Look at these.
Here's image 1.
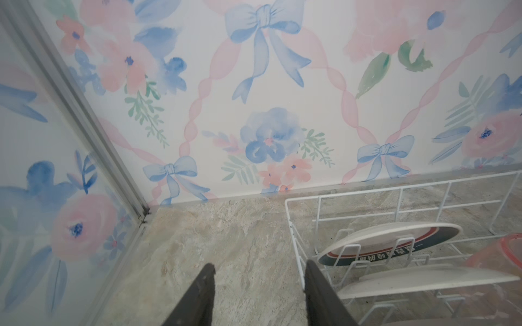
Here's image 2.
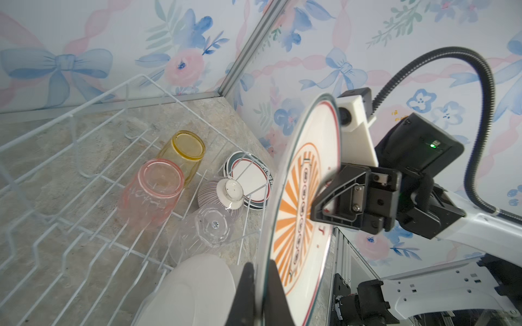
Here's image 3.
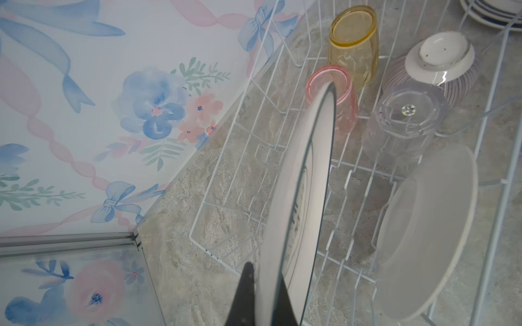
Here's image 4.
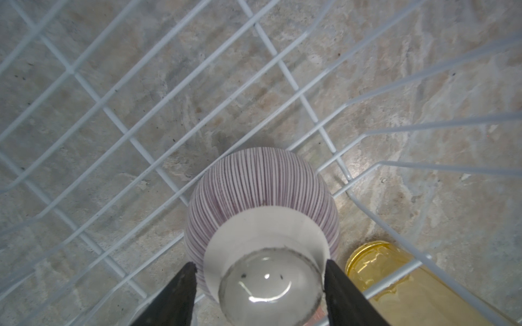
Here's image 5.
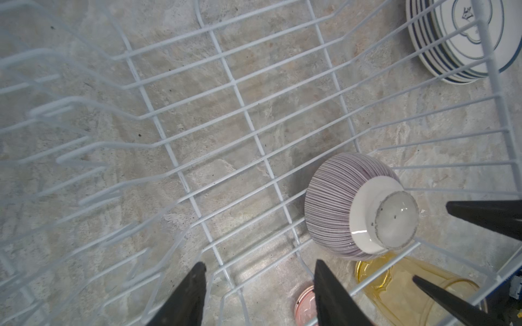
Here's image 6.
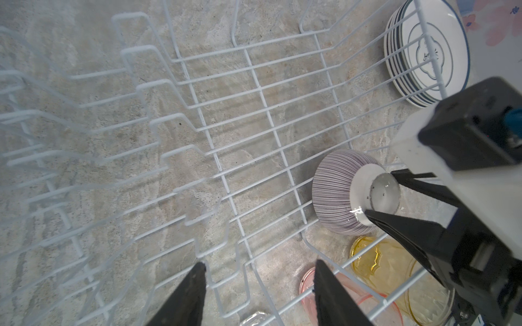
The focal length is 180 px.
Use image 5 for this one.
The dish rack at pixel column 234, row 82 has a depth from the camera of 0.18 m.
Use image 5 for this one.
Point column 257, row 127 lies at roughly 0.21 m from the camera.
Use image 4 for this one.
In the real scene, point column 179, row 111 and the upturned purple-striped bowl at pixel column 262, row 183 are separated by 0.10 m, point to point.
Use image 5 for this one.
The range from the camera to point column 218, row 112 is 0.20 m.
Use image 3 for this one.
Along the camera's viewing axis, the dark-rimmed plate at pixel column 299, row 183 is 0.08 m out.
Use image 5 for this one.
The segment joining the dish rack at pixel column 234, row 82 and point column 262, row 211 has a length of 0.14 m.
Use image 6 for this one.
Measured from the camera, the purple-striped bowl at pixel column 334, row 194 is 0.22 m away.
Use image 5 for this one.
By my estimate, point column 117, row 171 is 0.18 m from the camera.
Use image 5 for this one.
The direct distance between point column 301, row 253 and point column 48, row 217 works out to 0.26 m.
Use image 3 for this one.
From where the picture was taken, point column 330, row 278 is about 0.30 m away.
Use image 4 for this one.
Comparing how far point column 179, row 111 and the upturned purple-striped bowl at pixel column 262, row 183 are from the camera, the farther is point column 179, row 111.
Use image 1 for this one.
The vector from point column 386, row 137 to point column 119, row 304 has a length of 0.66 m.
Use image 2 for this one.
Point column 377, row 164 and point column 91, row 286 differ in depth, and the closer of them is point column 377, row 164.
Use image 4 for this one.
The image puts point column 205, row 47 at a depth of 0.14 m.
